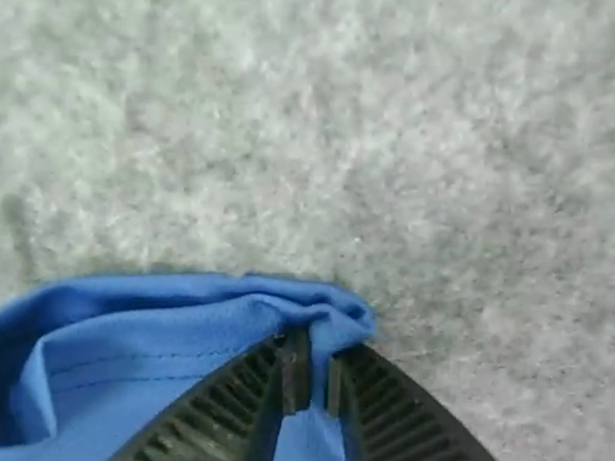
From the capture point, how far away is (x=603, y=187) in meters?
0.10

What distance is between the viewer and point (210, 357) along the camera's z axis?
0.12 meters

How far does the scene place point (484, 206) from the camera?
10.4 centimetres

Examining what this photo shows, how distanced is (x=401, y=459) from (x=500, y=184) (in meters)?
0.05

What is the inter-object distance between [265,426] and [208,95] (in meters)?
0.06

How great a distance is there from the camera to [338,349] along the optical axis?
11.6 cm

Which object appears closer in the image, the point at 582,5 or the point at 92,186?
the point at 582,5

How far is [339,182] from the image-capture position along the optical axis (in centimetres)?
10.5

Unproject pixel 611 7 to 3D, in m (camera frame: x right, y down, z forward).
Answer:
(0.050, -0.036, 0.088)

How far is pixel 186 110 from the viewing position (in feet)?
0.34

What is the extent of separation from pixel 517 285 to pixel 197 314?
6.6 centimetres

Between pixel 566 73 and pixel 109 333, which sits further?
pixel 109 333

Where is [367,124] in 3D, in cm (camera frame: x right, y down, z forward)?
(1.1, -1.9, 10.0)

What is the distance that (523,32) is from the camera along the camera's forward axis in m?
0.09

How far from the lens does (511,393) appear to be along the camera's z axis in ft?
0.40

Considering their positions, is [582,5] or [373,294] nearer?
[582,5]

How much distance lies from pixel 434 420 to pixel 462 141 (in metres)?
0.05

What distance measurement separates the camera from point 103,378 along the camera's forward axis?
122mm

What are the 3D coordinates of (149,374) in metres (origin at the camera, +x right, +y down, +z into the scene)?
(-0.034, 0.031, 0.122)

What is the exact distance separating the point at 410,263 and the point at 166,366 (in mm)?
57

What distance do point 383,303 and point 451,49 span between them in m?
0.05
